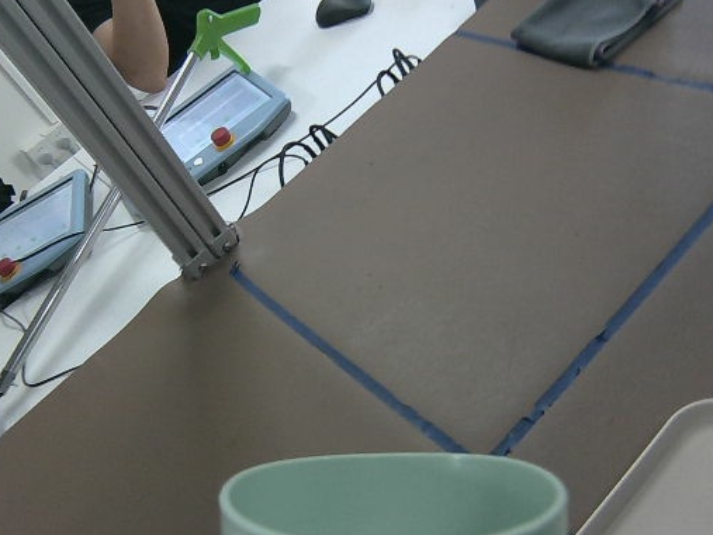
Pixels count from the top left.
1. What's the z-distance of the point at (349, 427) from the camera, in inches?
19.6 in
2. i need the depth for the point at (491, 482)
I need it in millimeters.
166 mm
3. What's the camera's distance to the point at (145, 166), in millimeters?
604 mm
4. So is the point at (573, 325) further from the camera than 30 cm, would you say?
Yep
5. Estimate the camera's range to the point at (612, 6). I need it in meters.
0.711 m
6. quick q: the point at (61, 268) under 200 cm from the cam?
Yep
